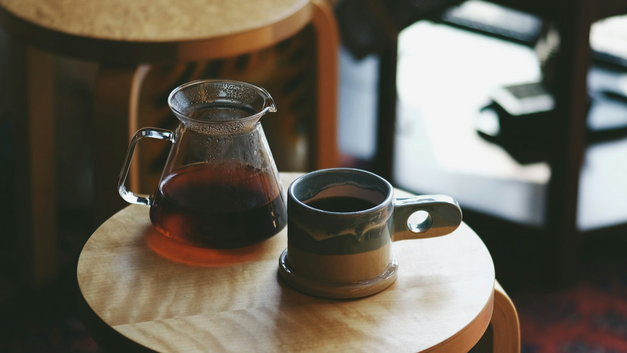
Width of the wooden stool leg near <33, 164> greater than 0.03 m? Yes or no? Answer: Yes.
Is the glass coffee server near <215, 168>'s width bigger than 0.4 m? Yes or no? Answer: No.
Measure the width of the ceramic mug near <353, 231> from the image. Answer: ~0.159 m.
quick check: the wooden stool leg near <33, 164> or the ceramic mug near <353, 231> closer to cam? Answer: The ceramic mug.
